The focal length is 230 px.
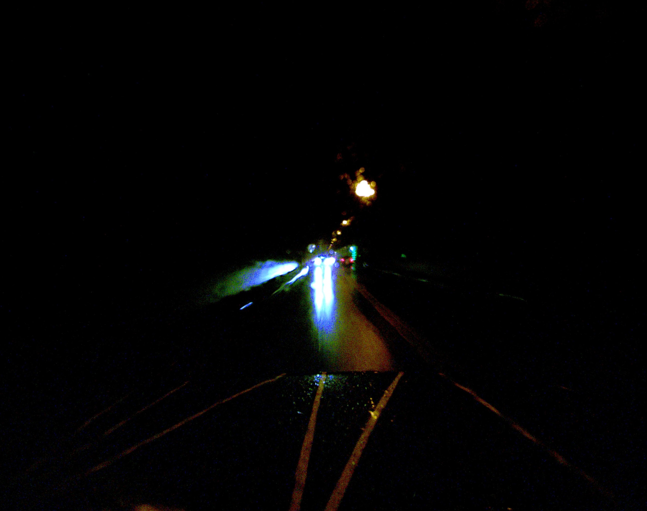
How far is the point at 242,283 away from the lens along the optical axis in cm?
954

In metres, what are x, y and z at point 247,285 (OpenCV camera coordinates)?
(-3.47, 1.23, 10.21)

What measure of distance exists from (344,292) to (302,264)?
25154 millimetres

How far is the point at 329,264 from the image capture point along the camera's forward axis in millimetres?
36194

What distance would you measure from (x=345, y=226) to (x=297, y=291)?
56.4ft

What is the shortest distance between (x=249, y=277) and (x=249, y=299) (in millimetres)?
2517

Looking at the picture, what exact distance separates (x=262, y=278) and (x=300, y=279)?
4.38 meters

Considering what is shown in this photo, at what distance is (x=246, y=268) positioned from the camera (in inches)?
413

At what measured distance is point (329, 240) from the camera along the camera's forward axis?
5093cm

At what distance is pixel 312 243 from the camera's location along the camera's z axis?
53669mm

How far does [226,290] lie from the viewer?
802 centimetres

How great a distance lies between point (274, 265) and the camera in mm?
15753

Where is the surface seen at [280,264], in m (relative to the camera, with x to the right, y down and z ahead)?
(-3.50, 0.49, 18.18)

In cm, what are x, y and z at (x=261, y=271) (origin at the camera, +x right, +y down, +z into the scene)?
(-349, 73, 1256)

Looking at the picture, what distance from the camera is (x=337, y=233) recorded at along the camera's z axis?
3610 centimetres

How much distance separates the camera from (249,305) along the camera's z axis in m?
7.46

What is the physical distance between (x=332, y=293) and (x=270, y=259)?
627cm
